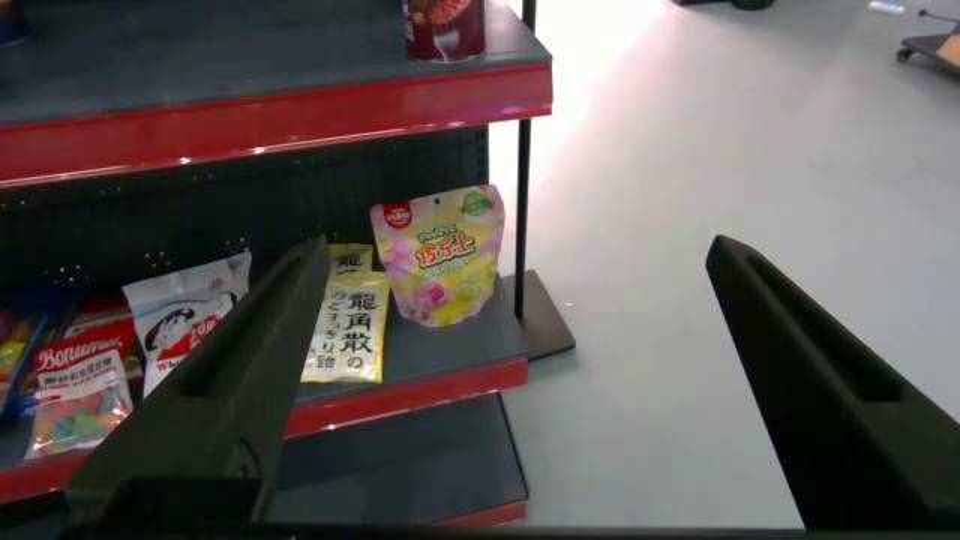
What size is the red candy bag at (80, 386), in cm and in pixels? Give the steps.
True size ≈ 15.3 cm
Endpoints: (79, 447), (81, 334)
Size in the image = √((81 − 79)² + (447 − 334)²) = 113 px
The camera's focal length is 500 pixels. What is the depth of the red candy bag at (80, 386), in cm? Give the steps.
Distance from the camera = focal length × true size / size in the image = 500 × 15.3 / 113 = 67.7 cm
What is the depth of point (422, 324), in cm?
74.1
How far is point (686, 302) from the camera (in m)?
1.459
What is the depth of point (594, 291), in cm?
147.6
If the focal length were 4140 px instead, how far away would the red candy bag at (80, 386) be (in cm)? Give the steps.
Distance from the camera = focal length × true size / size in the image = 4140 × 15.3 / 113 = 560.5 cm
